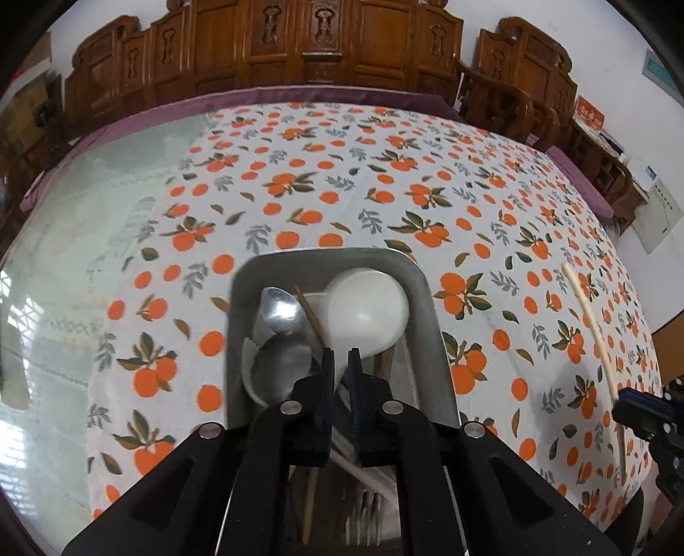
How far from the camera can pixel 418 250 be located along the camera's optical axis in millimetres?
247

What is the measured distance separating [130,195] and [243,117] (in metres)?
0.251

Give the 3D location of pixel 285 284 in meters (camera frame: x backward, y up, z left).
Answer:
(-0.191, 0.005, 0.041)

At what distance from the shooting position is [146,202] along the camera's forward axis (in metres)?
0.261

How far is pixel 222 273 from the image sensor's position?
0.215 meters

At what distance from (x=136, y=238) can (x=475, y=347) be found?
364mm

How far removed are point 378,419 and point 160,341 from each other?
7.49 inches

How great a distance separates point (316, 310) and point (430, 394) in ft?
0.338

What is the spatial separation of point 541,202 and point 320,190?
0.381 meters

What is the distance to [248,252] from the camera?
0.229 m

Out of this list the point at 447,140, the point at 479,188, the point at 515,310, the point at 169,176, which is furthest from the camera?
the point at 447,140

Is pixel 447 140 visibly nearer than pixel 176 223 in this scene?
No

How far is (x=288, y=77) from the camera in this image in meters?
0.808

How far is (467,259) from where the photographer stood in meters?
0.249

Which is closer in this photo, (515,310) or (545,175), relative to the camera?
(515,310)

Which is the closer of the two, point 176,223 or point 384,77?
point 176,223

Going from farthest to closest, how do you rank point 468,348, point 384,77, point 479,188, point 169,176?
point 384,77
point 479,188
point 169,176
point 468,348

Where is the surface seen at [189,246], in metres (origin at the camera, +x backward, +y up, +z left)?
(-0.227, 0.044, 0.150)

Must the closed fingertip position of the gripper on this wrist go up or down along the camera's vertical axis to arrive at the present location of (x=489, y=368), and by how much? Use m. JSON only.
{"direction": "down", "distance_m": 0.030}

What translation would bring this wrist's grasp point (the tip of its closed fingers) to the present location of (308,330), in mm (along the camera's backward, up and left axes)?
(-56, 6, 24)

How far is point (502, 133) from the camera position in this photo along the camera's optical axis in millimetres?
605

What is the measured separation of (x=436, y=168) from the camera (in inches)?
13.20

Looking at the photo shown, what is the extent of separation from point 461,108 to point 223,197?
1.033 meters

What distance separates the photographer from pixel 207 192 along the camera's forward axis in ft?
0.886

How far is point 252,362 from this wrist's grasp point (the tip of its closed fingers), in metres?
0.071

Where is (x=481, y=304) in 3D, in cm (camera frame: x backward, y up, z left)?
(-22.2, -1.3, -13.1)

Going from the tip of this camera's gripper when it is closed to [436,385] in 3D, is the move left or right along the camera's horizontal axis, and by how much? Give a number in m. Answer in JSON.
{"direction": "right", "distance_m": 0.059}
